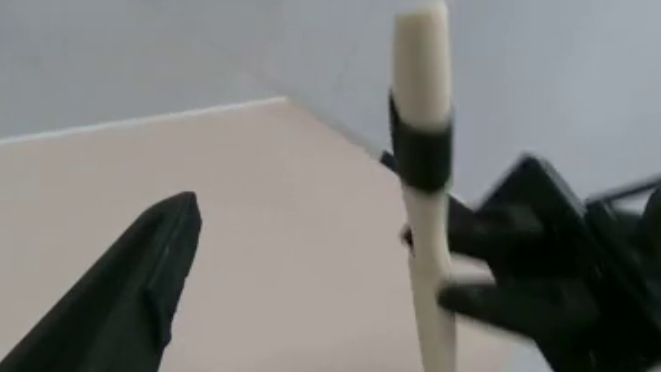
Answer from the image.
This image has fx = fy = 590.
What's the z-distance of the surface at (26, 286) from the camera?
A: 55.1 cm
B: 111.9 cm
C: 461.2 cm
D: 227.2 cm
A
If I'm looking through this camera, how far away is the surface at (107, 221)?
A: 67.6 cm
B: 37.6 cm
A
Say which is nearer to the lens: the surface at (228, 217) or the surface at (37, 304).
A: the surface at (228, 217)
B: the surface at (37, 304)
B
